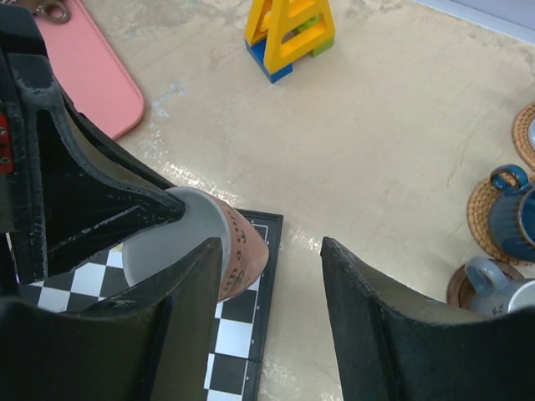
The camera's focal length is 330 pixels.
Sideways adjustment for the woven coaster near (519,133)?
0.291 meters to the right
What's the horizontal offset of the pink tray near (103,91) from the tool tip in this view?
0.228 meters to the left
distance camera the pink tray
0.437 meters
